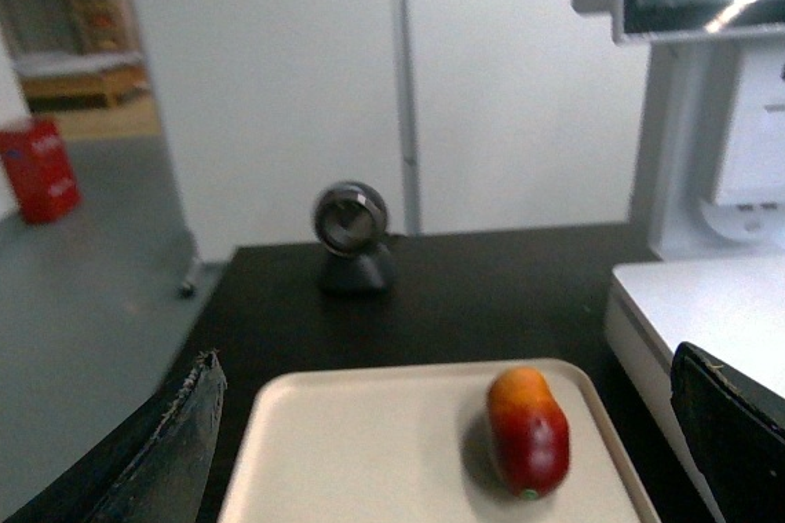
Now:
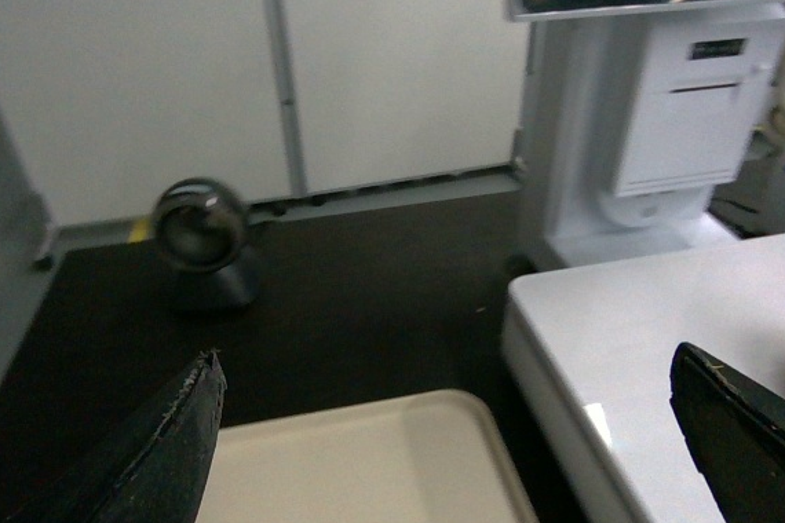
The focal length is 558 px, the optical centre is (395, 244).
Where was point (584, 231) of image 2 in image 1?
[689, 242]
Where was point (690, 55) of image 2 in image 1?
[784, 76]
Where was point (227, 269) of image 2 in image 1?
[367, 259]
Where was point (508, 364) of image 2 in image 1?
[610, 345]
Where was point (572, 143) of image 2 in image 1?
[675, 158]
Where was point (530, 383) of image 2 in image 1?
[629, 353]
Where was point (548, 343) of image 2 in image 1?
[645, 310]
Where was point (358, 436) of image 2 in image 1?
[472, 388]
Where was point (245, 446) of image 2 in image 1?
[377, 386]
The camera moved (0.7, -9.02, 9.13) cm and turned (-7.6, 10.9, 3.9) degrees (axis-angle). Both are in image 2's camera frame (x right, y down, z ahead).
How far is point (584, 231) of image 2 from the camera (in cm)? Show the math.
Same point in image 1: (689, 242)
Lens distortion: small
Without the rotation = (689, 242) rotated by (7.6, -10.9, -3.9) degrees = (564, 155)
Parallax in y = 155 - 231 = -76 px
Pixels from centre = 155 - 244 = -89 px
Depth = (focal length * move down - pixels from centre * move ahead) / parallax = (558 * (-9.02) - (-89) * 9.13) / (-76) = (-5033.16 - (-812.57)) / (-76) = -4220.59 / (-76) = 55.5 cm
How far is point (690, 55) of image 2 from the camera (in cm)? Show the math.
Same point in image 1: (784, 76)
Lens distortion: small
Without the rotation = (784, 76) rotated by (7.6, -10.9, -3.9) degrees = (644, -8)
Parallax in y = -8 - 55 = -63 px
Pixels from centre = -8 - 244 = -252 px
Depth = (focal length * move down - pixels from centre * move ahead) / parallax = (558 * (-9.02) - (-252) * 9.13) / (-63) = (-5033.16 - (-2300.76)) / (-63) = -2732.4 / (-63) = 43.4 cm
